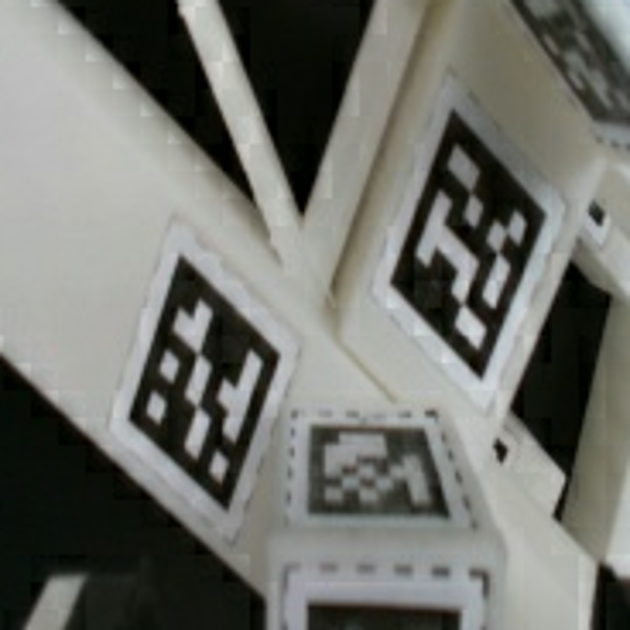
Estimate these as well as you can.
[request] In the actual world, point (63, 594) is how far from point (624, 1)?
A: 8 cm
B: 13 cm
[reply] A: 8 cm
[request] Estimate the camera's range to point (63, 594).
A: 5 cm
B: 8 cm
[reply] B: 8 cm
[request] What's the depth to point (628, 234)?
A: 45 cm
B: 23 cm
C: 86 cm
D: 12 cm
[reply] D: 12 cm
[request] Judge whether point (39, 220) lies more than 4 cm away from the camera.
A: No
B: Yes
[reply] B: Yes
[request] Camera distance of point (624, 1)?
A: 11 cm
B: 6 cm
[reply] B: 6 cm
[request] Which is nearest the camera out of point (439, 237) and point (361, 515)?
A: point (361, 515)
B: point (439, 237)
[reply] A: point (361, 515)
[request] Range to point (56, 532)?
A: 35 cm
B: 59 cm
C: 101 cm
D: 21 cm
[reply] D: 21 cm
